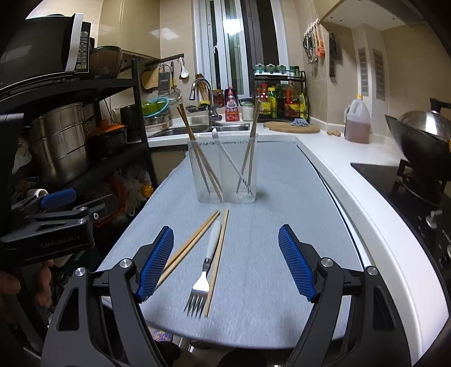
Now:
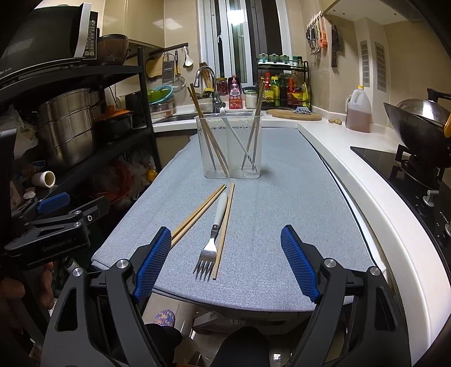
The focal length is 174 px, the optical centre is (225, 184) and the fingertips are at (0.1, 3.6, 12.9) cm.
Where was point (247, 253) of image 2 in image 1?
[240, 289]
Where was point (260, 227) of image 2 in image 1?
[254, 259]
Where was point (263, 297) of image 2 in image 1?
[254, 335]
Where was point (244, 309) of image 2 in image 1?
[235, 347]
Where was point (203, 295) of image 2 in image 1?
[194, 332]
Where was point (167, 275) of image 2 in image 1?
[159, 309]
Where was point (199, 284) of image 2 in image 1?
[190, 320]
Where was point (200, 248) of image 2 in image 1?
[192, 283]
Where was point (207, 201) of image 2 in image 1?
[199, 230]
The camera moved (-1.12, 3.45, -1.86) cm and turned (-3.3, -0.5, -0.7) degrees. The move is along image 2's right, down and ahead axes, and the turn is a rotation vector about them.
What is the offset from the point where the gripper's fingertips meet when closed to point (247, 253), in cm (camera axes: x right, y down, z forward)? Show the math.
Same point in image 1: (240, 289)
Lens distortion: too large to triangulate
Estimated depth ≈ 23.6 cm
Right of the camera ≈ 3.2 cm
Down from the camera ≈ 9.9 cm
Offset = (right, down, depth) - fingertips = (3.2, 9.9, 23.6) - (0.1, 3.6, 12.9) = (3.1, 6.3, 10.7) cm
Would closing now pinch that exact spot? no
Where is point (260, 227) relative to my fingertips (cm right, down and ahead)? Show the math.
Same point in image 1: (254, 259)
Lens distortion: too large to triangulate
Estimated depth ≈ 27.9 cm
Right of the camera ≈ 5.9 cm
Down from the camera ≈ 7.0 cm
Offset = (right, down, depth) - fingertips = (5.9, 7.0, 27.9) - (0.1, 3.6, 12.9) = (5.8, 3.4, 15.0) cm
Would closing now pinch that exact spot? no
